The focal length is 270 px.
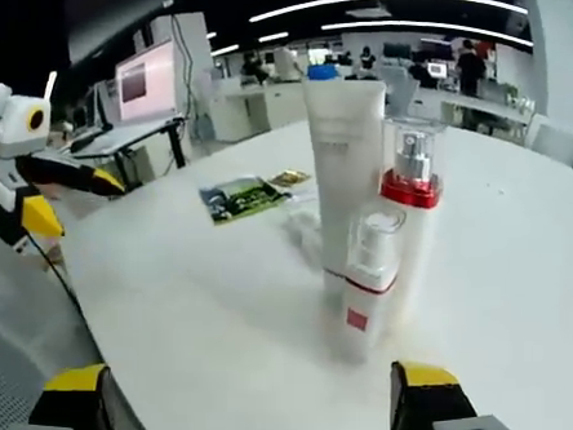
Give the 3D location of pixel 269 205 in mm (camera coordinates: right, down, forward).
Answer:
(-27, -14, 426)

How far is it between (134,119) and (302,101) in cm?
215.7

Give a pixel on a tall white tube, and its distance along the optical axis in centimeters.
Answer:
(345, 169), 18.7 centimeters

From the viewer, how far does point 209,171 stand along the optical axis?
24.65 inches

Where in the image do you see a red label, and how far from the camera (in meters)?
(358, 319), 0.163 meters

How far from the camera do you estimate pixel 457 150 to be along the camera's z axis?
638mm

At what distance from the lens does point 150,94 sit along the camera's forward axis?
716 mm

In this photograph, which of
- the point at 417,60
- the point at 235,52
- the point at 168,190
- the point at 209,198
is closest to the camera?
the point at 209,198

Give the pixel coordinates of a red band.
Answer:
(373, 291)

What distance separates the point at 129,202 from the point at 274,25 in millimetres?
5565

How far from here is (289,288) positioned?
27.0cm

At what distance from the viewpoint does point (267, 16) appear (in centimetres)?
442.9

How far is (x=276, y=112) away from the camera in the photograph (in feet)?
9.668

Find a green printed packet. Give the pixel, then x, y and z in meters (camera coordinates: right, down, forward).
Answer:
(243, 196), at (-0.073, -0.031, 0.463)

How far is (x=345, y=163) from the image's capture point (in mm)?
185

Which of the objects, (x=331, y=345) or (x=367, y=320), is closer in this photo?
(x=367, y=320)

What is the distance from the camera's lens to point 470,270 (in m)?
0.259

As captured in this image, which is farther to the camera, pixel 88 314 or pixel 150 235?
pixel 150 235

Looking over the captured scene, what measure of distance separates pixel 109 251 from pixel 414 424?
1.482ft

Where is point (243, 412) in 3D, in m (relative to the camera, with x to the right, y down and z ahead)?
(-0.027, 0.141, 0.157)

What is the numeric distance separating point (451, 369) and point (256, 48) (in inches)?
227.03
